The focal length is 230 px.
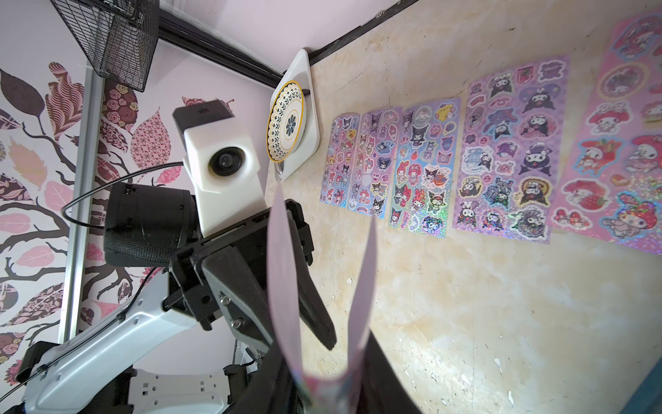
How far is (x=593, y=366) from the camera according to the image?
0.19 meters

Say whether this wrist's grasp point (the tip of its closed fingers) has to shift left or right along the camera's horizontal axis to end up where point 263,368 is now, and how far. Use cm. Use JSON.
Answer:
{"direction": "left", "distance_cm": 1.8}

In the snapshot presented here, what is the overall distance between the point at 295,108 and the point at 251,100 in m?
0.23

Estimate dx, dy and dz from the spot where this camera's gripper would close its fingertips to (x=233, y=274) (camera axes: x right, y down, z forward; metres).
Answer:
(-0.054, -0.009, 0.043)

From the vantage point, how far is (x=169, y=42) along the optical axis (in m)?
0.62

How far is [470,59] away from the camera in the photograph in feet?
0.95

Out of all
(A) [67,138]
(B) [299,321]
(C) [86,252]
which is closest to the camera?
(B) [299,321]

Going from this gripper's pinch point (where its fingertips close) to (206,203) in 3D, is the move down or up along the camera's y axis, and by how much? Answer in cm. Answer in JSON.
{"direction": "up", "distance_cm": 4.8}

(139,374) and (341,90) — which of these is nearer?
(139,374)

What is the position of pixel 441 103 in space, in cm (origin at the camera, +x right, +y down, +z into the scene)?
(15.9, -12.0, 31.0)

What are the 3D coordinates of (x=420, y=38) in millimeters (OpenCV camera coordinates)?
(148, -227, 350)

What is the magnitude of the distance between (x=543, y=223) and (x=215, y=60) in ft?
2.64

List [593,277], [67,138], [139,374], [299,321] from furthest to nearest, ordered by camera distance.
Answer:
[67,138] → [139,374] → [593,277] → [299,321]

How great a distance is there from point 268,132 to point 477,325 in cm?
64.3

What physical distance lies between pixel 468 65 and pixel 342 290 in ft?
1.22

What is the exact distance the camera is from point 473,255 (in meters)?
0.26

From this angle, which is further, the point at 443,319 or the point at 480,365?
the point at 443,319

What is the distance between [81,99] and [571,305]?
0.90m

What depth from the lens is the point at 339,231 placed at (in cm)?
45.2

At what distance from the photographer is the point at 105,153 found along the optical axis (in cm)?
57.7

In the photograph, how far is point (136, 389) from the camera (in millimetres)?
347

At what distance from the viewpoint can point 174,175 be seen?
66.4cm

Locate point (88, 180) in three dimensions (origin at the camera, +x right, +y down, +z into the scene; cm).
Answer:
(-55.1, -4.0, 54.4)

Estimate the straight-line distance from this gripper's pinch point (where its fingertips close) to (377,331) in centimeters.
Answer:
30.7

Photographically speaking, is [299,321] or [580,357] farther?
[580,357]

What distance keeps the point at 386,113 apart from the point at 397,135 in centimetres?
4.6

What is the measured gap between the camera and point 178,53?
2.098 feet
